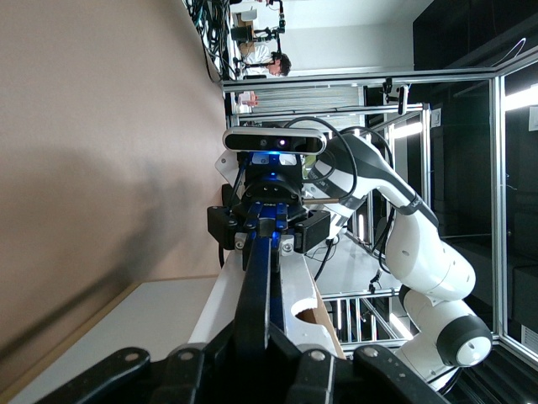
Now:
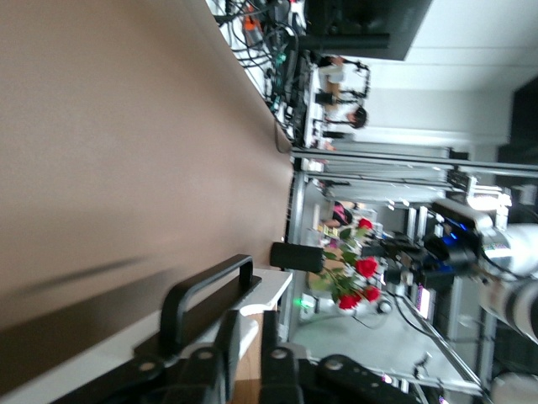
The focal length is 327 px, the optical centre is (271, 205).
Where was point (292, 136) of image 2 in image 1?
[219, 69]
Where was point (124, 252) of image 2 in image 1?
[65, 146]
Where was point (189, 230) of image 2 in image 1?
[140, 141]
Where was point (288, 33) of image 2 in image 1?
out of view
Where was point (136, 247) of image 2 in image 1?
[79, 144]
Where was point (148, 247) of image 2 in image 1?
[95, 149]
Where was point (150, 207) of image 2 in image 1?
[86, 92]
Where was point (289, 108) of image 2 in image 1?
[212, 30]
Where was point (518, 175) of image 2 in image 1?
[442, 80]
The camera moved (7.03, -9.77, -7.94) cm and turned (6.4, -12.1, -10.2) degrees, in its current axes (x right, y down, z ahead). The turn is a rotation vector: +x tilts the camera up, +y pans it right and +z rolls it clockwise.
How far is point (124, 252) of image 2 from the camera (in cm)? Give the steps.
Match in image 1: (65, 146)
Lens distortion: small
Corrected for the turn = (65, 146) rotated by (-6.4, 12.1, 10.2) degrees = (162, 161)
Parallax in y = 161 − 252 = -91 px
Pixels from centre = 161 − 205 = -44 px
Depth = (focal length × move down − pixels from centre × move ahead) / parallax = (327 × (-9.77) − (-44) × (-7.94)) / (-91) = (-3194.79 − 349.36) / (-91) = -3544.15 / (-91) = 38.9 cm
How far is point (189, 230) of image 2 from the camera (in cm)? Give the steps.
Match in image 1: (140, 141)
Lens distortion: small
Corrected for the turn = (140, 141) rotated by (-6.4, 12.1, 10.2) degrees = (225, 166)
Parallax in y = 166 − 230 = -64 px
Pixels from centre = 166 − 205 = -39 px
Depth = (focal length × move down − pixels from centre × move ahead) / parallax = (327 × (-9.77) − (-39) × (-7.94)) / (-64) = (-3194.79 − 309.66) / (-64) = -3504.45 / (-64) = 54.8 cm
